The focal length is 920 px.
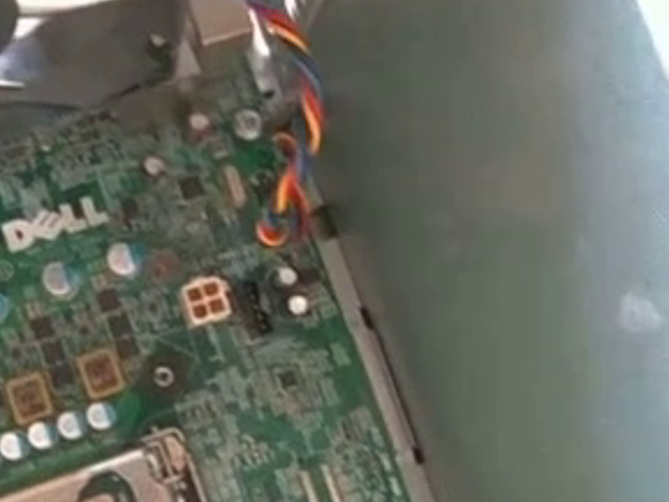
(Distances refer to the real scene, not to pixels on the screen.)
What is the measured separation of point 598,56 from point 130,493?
15.3 cm

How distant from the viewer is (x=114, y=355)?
0.229 metres

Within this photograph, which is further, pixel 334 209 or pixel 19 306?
pixel 334 209

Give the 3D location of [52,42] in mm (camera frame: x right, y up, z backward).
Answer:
(-56, 41, -178)

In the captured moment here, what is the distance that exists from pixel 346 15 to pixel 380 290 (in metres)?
0.076

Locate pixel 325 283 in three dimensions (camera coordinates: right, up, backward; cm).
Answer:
(-0.3, -0.9, -24.7)

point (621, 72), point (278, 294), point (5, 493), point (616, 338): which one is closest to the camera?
point (621, 72)

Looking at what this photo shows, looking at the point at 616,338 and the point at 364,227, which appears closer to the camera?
the point at 616,338

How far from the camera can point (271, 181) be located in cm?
24.7

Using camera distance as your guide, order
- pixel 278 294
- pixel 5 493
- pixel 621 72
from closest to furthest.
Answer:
1. pixel 621 72
2. pixel 5 493
3. pixel 278 294

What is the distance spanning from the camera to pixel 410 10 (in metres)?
0.172

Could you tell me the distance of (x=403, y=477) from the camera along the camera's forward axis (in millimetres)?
249

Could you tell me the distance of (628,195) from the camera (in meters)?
0.128

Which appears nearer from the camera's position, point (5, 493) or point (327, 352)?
point (5, 493)

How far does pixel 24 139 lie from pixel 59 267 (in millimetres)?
38

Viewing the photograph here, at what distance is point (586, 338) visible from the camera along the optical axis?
0.150 metres

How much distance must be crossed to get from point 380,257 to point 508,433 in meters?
0.061

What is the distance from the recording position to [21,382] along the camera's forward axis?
0.707 ft

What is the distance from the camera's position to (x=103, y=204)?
23.6 cm

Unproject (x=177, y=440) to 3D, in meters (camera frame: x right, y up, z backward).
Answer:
(-0.039, -0.048, -0.225)

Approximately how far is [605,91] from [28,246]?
15.5 centimetres

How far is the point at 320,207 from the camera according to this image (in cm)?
26.2

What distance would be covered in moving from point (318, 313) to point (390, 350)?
23 millimetres
